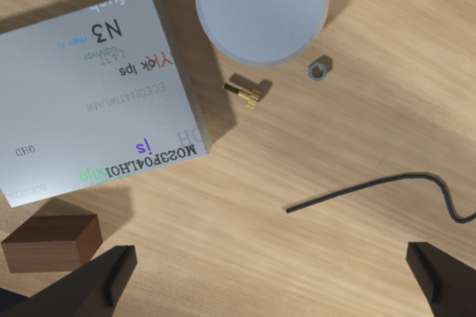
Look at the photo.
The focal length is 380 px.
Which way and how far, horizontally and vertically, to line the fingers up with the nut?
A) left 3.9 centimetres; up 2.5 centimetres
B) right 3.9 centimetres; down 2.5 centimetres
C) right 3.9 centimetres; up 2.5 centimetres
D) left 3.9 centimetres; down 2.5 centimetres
C) right 3.9 centimetres; up 2.5 centimetres
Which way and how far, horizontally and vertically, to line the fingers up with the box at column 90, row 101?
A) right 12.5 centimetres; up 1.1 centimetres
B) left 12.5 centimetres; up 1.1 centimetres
B) left 12.5 centimetres; up 1.1 centimetres
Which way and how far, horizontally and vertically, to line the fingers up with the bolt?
left 1.9 centimetres; up 1.1 centimetres
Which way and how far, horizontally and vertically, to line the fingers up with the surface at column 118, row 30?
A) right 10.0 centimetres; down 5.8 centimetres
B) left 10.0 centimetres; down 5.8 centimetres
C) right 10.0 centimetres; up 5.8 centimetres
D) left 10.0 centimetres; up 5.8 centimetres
D) left 10.0 centimetres; up 5.8 centimetres
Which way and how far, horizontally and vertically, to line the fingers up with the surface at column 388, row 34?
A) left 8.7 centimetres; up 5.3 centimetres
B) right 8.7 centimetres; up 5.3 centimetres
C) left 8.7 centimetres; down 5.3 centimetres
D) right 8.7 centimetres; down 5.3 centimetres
B) right 8.7 centimetres; up 5.3 centimetres
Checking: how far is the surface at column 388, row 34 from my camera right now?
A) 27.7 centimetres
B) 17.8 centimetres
A) 27.7 centimetres
